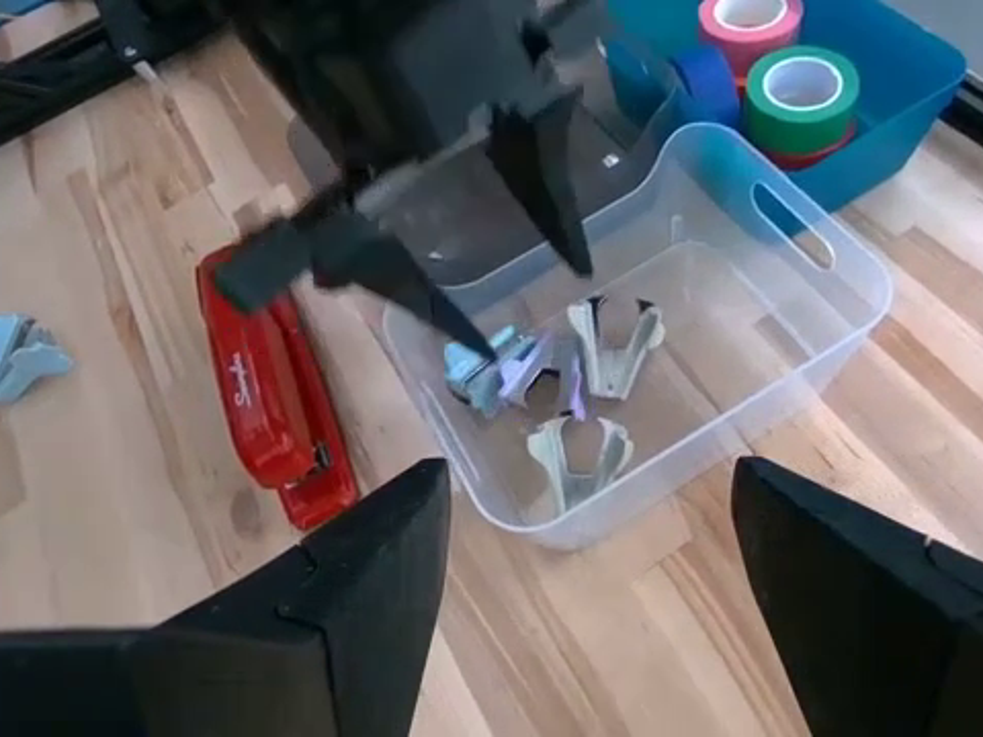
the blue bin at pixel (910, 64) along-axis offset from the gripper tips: 302 mm
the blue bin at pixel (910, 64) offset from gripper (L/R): Right: 194 mm
